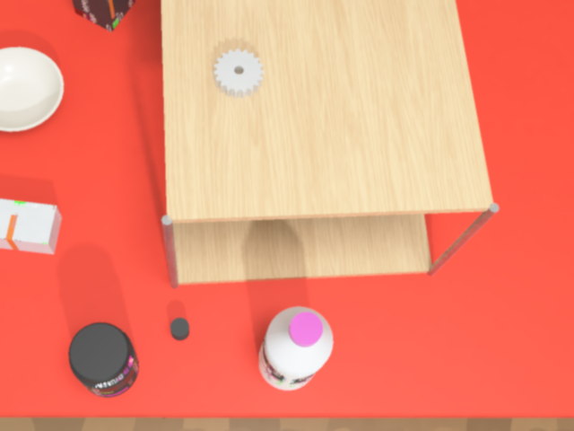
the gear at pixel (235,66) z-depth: 70.6 centimetres
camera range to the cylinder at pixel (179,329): 81.2 centimetres
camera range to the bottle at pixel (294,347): 70.0 centimetres
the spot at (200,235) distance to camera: 86.7 centimetres
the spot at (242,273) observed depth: 85.6 centimetres
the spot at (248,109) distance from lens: 70.6 centimetres
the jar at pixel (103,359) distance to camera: 71.8 centimetres
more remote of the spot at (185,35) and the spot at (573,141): The spot at (573,141)
